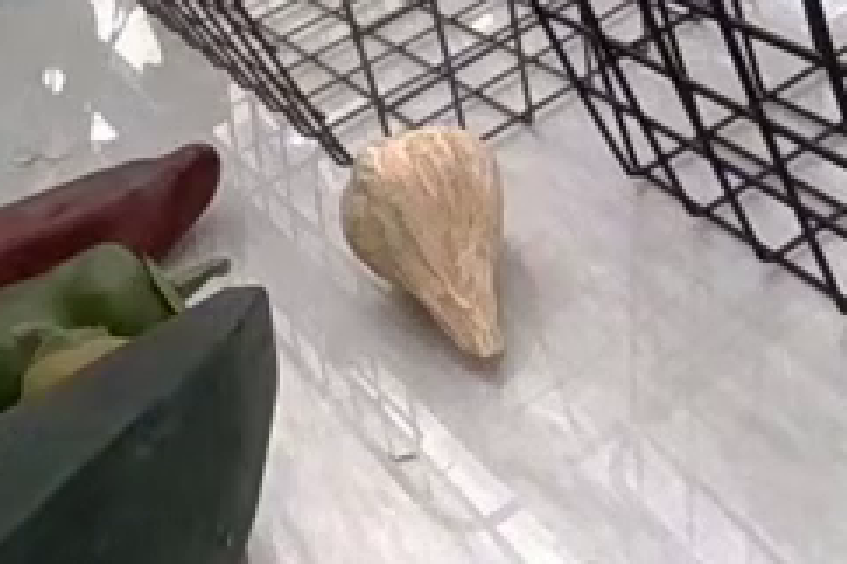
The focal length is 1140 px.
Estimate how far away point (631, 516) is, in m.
0.242
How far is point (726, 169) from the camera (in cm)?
31.1
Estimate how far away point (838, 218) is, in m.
0.303
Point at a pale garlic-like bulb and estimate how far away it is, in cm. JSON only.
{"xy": [428, 236], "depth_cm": 30.7}
